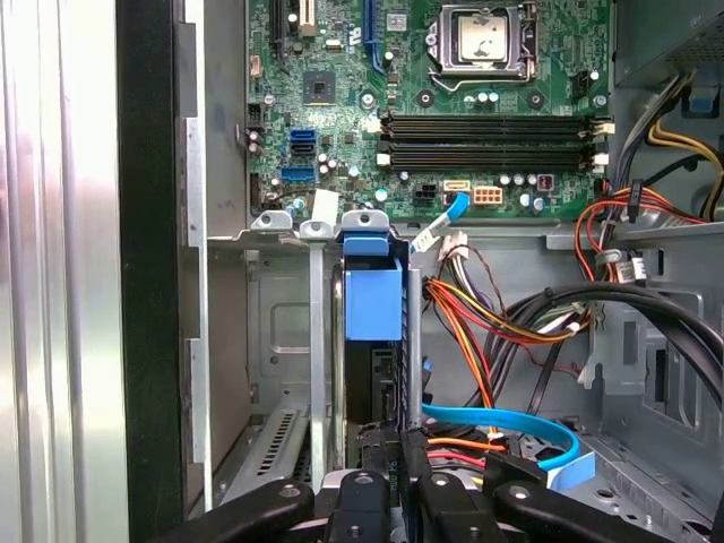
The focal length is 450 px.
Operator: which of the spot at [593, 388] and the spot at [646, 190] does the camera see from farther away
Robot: spot at [593, 388]
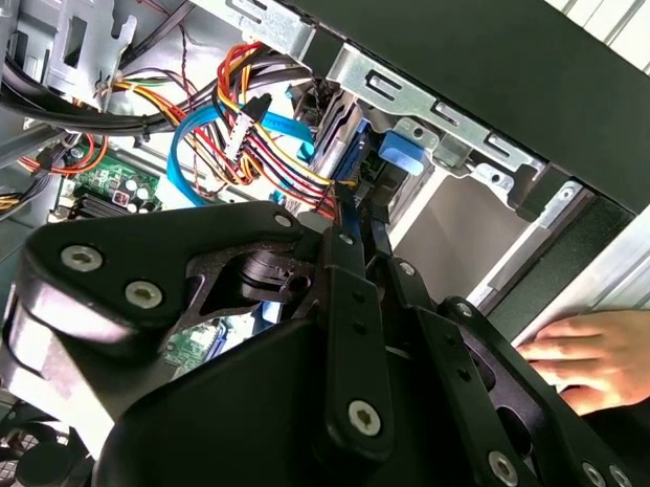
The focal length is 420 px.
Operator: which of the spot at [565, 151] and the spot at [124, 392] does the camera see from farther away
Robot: spot at [565, 151]
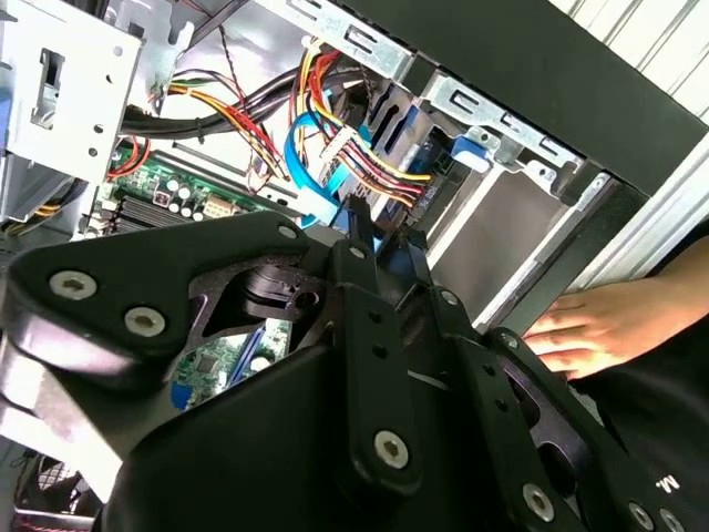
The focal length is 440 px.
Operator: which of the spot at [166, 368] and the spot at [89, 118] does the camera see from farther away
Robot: spot at [89, 118]
